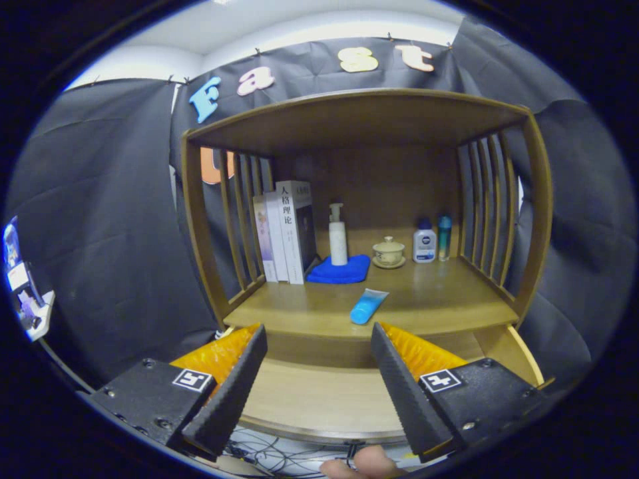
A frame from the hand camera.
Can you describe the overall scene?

A wooden shelf unit with slatted sides holds books, toiletries and a lidded cup in front of black fabric hung on the walls. Colourful cut-out letters are fixed to the fabric above it. Two gripper jaws with orange parts reach in from the bottom of the view.

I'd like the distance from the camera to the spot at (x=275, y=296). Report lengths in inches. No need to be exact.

17 inches

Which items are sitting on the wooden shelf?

Books, a white pump bottle, a blue cloth, a lidded cup, a blue tube and two other bottles are on the shelf.

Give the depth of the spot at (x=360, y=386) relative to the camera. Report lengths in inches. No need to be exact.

11 inches

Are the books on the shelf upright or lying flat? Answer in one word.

Upright

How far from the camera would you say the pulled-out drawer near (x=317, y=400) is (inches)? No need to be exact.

10 inches

